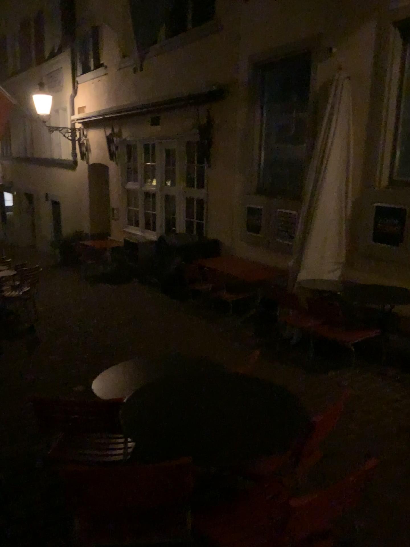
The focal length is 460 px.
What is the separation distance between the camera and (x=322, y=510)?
4.75 ft

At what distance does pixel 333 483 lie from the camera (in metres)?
2.59

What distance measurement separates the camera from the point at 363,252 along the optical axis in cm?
489

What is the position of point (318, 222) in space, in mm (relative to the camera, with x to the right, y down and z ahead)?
(1235, -490, 4941)

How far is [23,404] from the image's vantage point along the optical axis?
11.8ft

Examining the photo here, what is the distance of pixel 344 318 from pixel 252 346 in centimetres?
100

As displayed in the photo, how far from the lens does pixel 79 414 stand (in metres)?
2.09

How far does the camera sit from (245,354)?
15.3ft

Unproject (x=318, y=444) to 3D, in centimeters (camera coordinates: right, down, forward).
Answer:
(49, 76, 196)

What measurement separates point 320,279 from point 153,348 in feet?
6.47

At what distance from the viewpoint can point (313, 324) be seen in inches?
166

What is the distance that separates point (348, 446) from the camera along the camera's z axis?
3023 millimetres

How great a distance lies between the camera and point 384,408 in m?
3.47

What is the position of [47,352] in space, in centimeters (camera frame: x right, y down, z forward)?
(-169, 91, 490)
